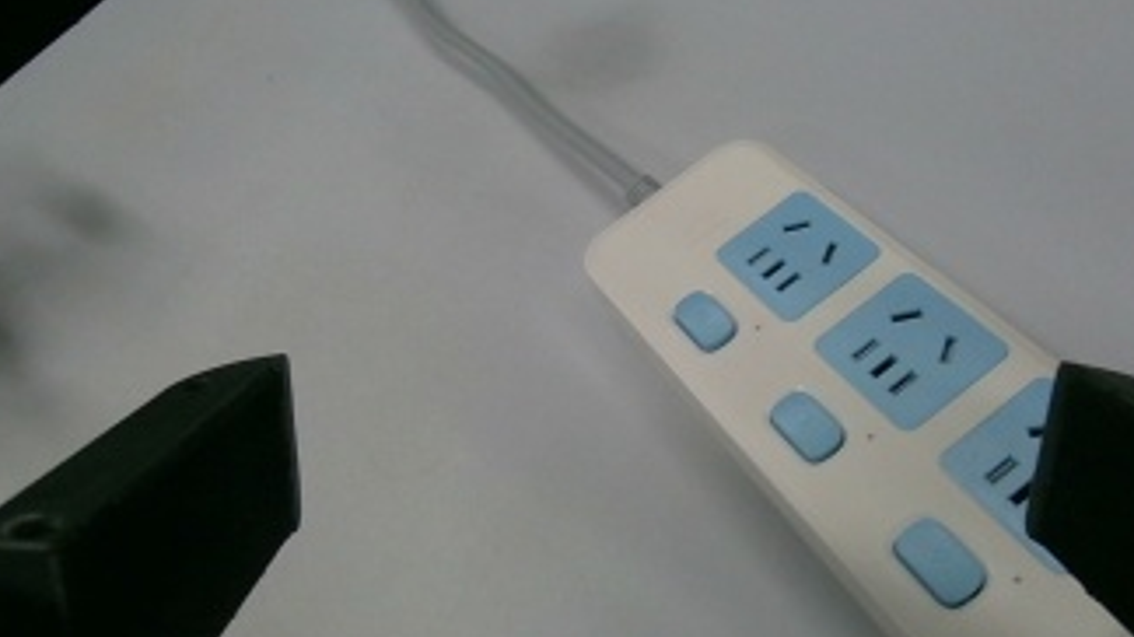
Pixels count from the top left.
Q: Compared with the spot now at the image centre, does the power strip slip out of the picture later or earlier when the camera turns right?
A: Later.
Q: With y growing downward, would a filter keeping objects whose y is smaller than the y of the power strip keep the blue button at 932,554?
A: No.
Q: Does the right side of the frame lie nearer to the power strip than the left side does?
A: Yes.
